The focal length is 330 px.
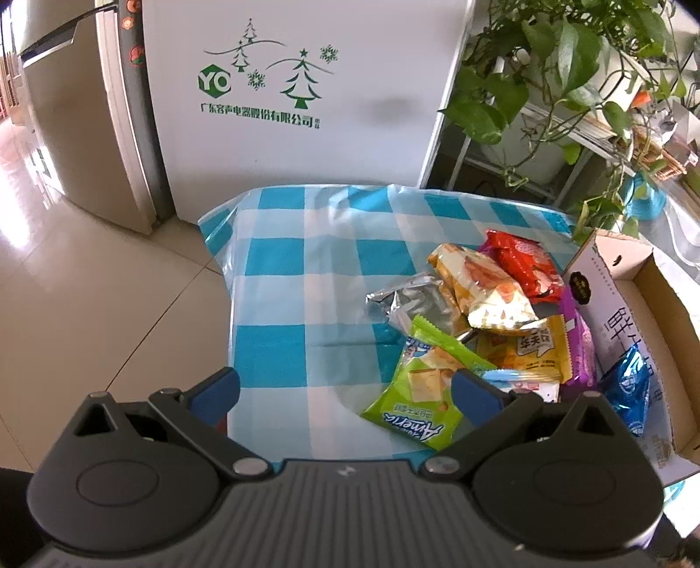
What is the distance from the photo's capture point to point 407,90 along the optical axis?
334mm

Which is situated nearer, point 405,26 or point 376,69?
point 405,26

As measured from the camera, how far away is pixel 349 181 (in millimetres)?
466

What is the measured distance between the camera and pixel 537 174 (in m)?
0.600

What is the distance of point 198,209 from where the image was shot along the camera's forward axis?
64.9 centimetres

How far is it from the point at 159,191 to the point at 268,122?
39.5 centimetres

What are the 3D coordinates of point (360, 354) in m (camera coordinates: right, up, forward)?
(0.011, -0.048, 0.255)

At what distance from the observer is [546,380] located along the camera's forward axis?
204mm

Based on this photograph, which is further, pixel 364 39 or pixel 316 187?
pixel 316 187

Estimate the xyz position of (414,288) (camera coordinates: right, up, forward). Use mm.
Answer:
(57, 5, 269)

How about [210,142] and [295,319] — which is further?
[210,142]

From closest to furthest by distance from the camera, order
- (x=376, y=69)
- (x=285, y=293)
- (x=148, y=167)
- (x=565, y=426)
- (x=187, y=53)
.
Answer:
(x=565, y=426) → (x=285, y=293) → (x=376, y=69) → (x=187, y=53) → (x=148, y=167)

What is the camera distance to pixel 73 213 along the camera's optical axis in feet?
2.386

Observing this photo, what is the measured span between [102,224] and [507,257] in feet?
3.103

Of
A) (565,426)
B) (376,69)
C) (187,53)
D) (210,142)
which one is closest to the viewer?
(565,426)

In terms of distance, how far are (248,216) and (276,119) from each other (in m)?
0.180

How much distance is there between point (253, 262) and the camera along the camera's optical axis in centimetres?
30.8

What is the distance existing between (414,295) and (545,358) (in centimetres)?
12.1

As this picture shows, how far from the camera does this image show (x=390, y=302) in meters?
0.264

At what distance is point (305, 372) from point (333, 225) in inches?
7.07

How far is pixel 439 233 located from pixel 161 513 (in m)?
0.381

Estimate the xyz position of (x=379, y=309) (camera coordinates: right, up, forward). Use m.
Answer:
(0.029, -0.014, 0.285)

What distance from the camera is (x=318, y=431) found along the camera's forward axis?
21.4 cm
